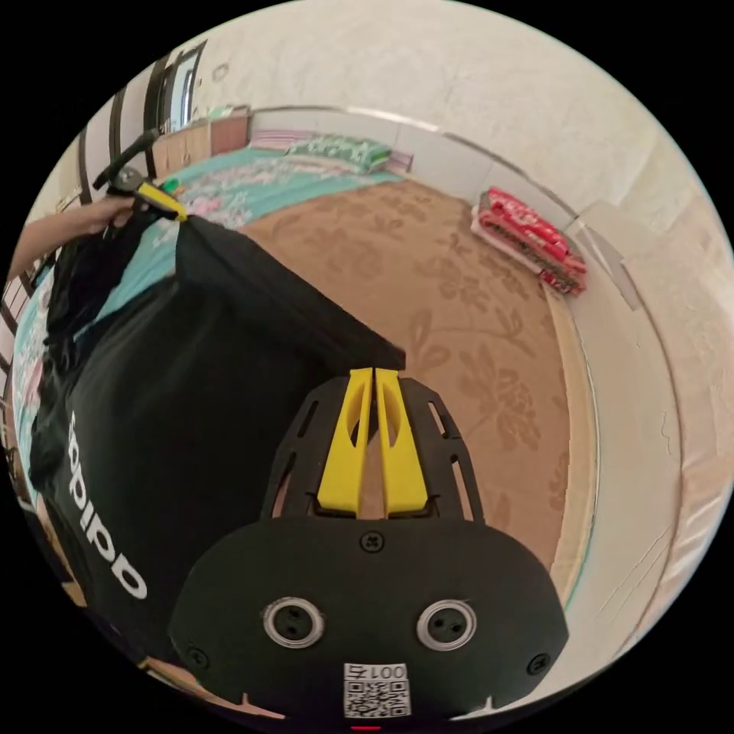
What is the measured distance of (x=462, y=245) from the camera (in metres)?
0.558

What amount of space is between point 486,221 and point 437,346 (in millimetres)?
637

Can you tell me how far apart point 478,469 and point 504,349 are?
0.827 ft

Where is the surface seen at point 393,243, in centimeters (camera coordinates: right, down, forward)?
(6.0, -32.3, 47.0)

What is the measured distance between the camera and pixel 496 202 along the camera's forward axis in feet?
1.790

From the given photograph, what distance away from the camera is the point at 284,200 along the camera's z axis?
0.482m

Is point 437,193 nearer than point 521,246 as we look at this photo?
No

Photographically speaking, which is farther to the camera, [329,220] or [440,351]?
[329,220]

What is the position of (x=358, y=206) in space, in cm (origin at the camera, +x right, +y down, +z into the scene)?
(-3.4, -52.9, 55.2)

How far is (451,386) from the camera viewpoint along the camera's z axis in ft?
1.045

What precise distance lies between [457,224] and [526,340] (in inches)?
21.28

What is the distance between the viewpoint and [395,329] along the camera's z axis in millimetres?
339

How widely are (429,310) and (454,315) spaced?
0.056m

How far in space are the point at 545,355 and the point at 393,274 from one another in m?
0.414

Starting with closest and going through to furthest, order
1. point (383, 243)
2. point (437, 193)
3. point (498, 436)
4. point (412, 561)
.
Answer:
point (412, 561) → point (498, 436) → point (383, 243) → point (437, 193)

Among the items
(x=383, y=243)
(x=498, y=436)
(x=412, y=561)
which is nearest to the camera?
(x=412, y=561)

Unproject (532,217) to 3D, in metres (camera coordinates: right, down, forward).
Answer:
(0.657, -0.629, 0.563)

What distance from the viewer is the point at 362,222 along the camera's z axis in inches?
19.61

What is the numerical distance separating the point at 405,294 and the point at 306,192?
0.548 metres

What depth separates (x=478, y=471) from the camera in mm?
267

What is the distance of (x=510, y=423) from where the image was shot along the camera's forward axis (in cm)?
31.1

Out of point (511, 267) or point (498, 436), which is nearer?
point (498, 436)

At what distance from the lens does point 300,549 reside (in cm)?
4.2
